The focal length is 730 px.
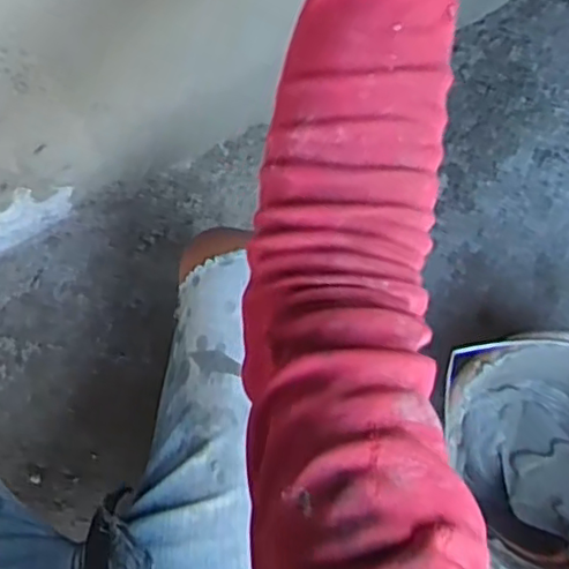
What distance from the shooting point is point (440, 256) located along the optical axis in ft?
2.997

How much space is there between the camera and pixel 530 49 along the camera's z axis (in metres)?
0.928

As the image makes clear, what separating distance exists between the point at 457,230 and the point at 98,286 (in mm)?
446

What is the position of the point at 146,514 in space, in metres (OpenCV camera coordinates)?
(-0.115, 0.189, 0.617)

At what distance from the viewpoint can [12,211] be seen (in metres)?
0.738

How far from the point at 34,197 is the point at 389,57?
1.701ft

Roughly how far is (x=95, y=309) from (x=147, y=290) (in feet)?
0.218

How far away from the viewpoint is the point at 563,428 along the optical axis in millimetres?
849

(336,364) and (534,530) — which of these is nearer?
(336,364)

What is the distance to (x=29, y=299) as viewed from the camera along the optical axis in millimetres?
858

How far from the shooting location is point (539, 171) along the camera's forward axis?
0.918 m

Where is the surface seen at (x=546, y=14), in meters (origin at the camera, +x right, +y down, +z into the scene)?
(0.338, -0.350, 0.934)

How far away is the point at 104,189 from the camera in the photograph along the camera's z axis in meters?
0.814

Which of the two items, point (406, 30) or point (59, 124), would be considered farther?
point (59, 124)

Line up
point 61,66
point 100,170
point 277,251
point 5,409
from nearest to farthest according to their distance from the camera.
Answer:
point 277,251
point 61,66
point 100,170
point 5,409

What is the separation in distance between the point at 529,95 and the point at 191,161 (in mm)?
434

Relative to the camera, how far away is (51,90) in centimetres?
53.1

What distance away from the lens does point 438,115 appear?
12.60 inches

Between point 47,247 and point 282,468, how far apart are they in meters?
0.640

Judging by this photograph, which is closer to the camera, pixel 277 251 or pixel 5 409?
pixel 277 251

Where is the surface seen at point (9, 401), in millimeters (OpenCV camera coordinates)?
(-322, 136, 851)

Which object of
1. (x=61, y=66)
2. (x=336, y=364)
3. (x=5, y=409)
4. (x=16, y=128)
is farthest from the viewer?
(x=5, y=409)
